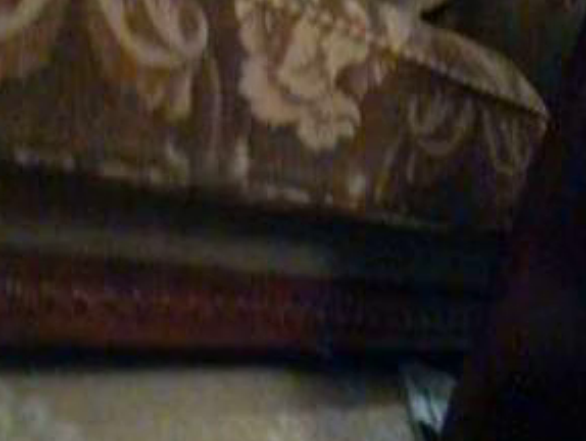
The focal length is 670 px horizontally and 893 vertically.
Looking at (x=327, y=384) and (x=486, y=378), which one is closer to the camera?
(x=486, y=378)

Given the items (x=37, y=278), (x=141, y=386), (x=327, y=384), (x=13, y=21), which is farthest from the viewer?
(x=327, y=384)

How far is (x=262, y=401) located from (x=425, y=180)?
0.36 meters

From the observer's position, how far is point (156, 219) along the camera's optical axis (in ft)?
2.84

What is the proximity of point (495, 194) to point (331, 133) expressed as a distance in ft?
1.20

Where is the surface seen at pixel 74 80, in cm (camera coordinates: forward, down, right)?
(66.9, -10.2, -21.6)

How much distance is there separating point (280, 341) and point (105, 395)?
0.27 metres

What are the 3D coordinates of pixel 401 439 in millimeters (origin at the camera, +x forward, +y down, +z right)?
(1113, 281, 185)

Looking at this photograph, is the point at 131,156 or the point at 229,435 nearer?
the point at 131,156

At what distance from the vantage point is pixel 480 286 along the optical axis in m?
1.27

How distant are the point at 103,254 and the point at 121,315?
6.6 cm

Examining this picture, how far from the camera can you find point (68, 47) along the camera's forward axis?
0.66m

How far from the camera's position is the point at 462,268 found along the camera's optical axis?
124.2 centimetres

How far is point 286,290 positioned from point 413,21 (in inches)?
13.57

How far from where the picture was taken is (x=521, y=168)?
1.12 m

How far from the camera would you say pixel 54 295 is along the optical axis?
2.640 ft

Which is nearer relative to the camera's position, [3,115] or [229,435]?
[3,115]

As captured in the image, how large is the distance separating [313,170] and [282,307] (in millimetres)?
221

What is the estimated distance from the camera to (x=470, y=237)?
1.12 m

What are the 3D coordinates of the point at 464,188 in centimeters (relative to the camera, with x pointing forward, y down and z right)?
(104.7, -3.4, 26.5)

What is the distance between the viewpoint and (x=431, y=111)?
0.98 meters

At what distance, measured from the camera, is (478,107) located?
1.04 meters

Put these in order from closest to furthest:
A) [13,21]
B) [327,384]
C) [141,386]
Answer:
[13,21] → [141,386] → [327,384]
